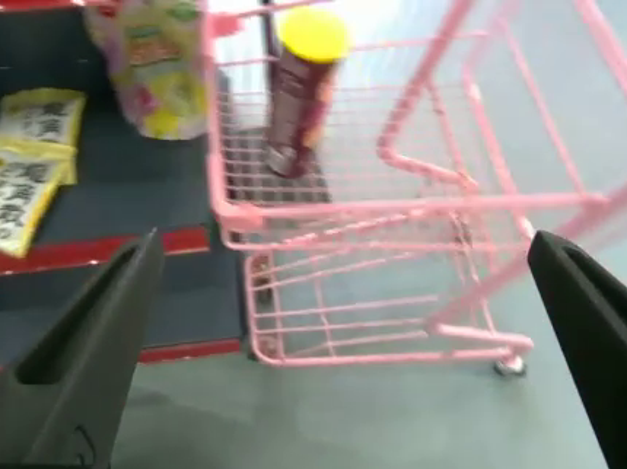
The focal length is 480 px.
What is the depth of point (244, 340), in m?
1.063
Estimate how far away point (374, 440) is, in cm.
108.9
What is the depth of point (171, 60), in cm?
68.5
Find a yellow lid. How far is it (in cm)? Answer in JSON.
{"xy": [314, 31], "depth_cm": 46.6}
